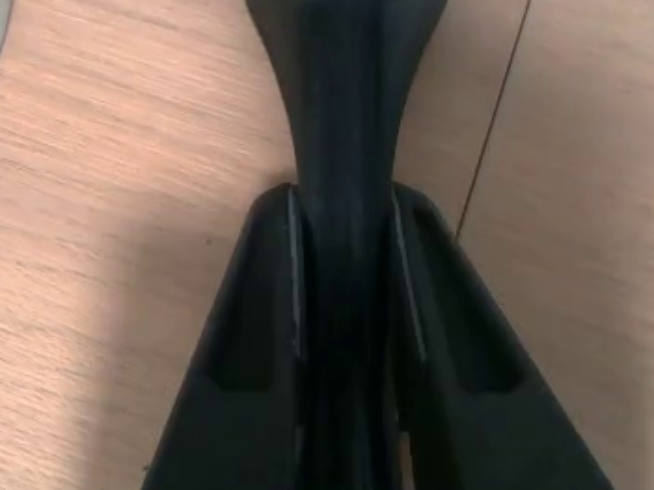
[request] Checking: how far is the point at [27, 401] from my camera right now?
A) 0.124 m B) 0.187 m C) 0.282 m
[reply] A
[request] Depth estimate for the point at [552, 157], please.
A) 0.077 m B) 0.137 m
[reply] B
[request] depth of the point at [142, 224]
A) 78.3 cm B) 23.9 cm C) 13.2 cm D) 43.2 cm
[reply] C
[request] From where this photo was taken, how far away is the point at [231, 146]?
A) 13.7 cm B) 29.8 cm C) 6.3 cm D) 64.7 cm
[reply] A
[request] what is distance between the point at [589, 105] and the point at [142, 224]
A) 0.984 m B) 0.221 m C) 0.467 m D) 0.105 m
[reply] D
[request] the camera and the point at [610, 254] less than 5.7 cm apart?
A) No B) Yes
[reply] A
